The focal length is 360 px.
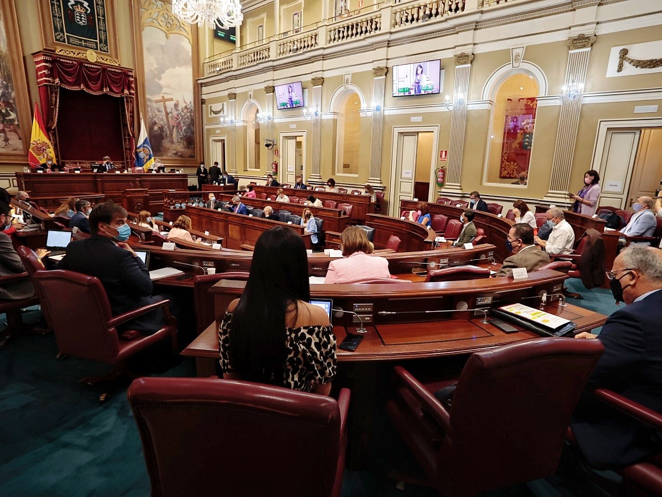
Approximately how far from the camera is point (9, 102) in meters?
11.7

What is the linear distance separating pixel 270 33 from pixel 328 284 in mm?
16121

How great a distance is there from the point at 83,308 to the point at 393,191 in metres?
9.76

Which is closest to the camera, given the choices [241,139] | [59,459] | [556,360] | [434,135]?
[556,360]

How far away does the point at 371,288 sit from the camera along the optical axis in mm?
2206

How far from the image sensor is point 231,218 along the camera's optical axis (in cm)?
778

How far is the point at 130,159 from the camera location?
14.4m

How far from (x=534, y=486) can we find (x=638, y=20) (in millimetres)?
8935

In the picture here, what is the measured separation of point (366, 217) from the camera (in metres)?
7.55

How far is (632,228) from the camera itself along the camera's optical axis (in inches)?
201

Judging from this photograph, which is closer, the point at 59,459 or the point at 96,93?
the point at 59,459

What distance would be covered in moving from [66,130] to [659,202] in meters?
16.6

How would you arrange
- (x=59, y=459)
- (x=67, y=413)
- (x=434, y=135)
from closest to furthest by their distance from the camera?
(x=59, y=459) < (x=67, y=413) < (x=434, y=135)

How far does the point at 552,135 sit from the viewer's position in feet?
26.5

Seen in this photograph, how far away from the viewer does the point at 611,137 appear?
739 cm

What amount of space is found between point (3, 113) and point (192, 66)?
706cm

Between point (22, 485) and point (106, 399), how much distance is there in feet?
2.23

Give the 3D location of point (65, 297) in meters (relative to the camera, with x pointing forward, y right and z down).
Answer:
(2.37, -1.69, 0.32)

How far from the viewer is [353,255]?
286 centimetres

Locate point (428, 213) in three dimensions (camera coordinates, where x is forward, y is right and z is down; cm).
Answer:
(681, 188, -67)

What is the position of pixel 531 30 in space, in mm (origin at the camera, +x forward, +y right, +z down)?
(7987, 4572, -4972)
